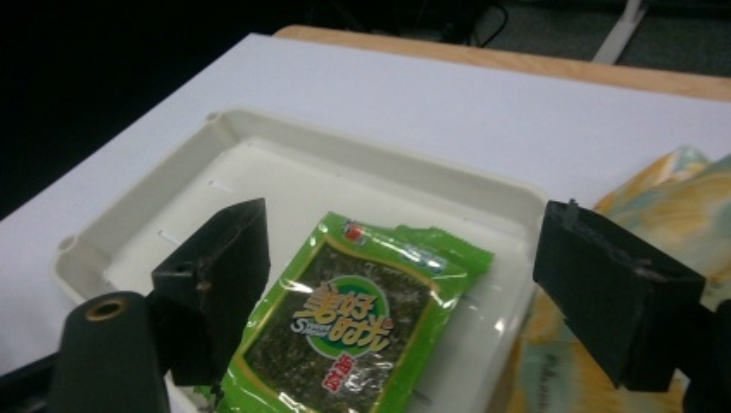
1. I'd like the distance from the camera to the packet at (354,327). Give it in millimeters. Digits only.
213
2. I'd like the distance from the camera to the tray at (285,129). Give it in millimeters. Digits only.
338
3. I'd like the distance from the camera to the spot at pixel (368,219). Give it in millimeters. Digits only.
286
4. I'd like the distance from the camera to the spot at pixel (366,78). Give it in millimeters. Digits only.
410
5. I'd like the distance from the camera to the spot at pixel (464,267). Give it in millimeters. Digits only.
222
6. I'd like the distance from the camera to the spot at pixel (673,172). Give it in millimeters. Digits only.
227
